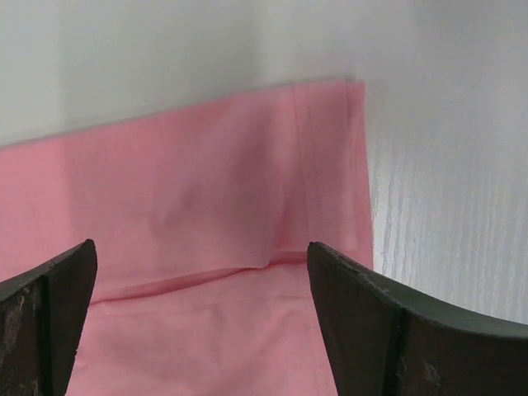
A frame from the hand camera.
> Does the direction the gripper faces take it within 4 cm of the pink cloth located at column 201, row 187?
Yes
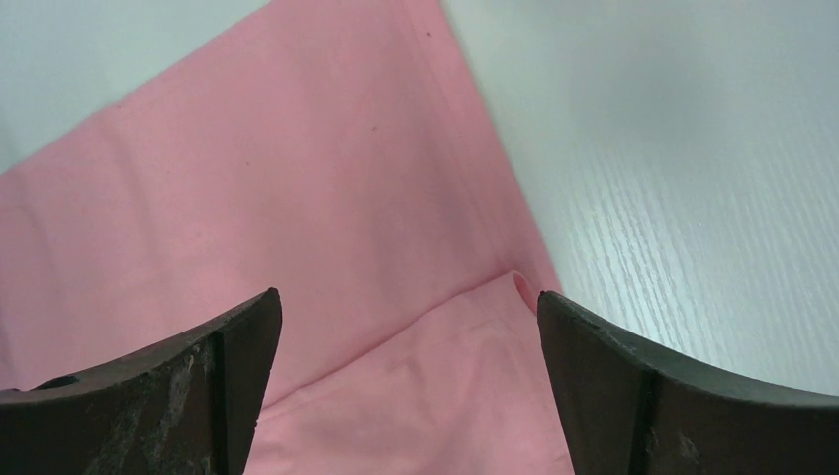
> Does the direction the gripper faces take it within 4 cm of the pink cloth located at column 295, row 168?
No
